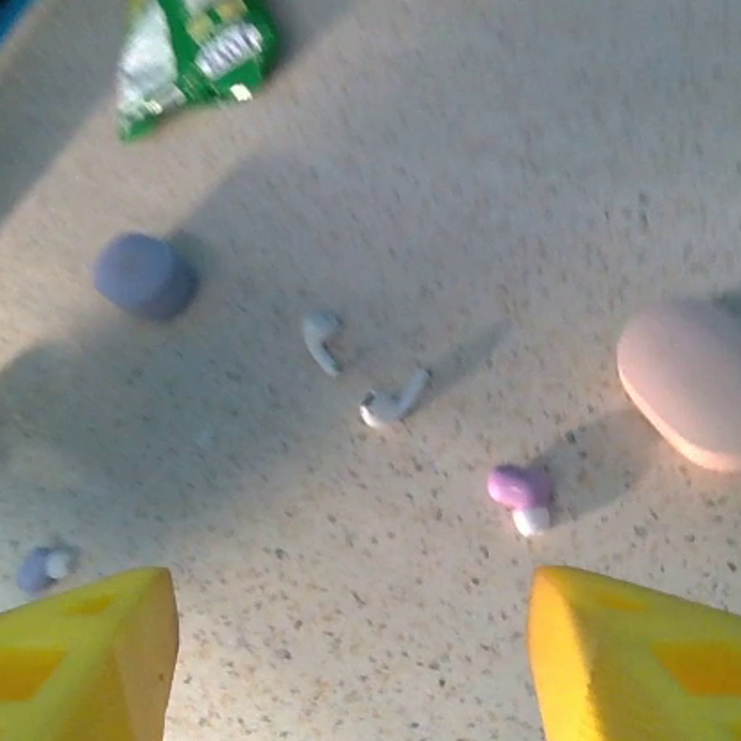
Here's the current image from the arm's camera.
Operator: Which is closer to the gripper's jaws: the green packet, or the pale pink case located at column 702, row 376? Return JSON.
Robot: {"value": "pale pink case"}
